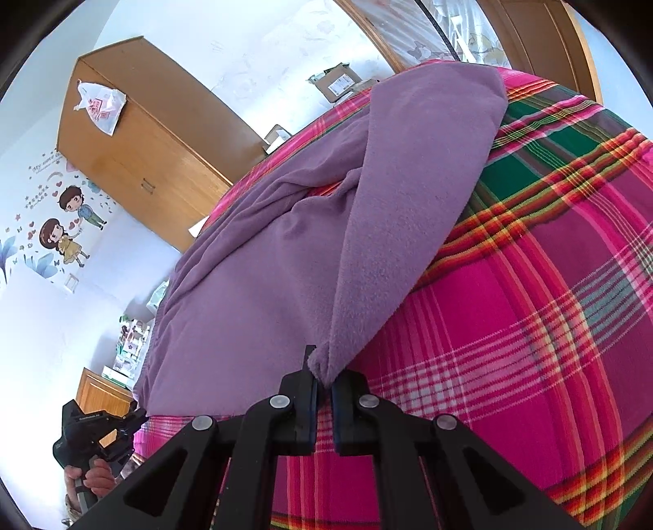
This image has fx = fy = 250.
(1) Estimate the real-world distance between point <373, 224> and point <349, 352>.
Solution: ~6.5 centimetres
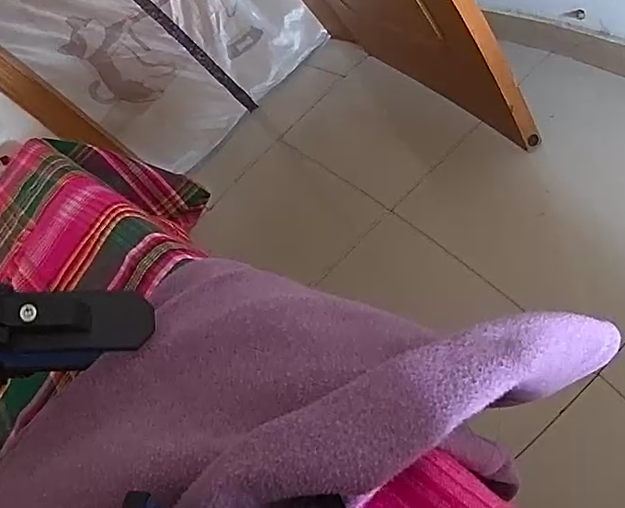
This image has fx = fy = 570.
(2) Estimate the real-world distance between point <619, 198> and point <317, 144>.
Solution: ~85.9 centimetres
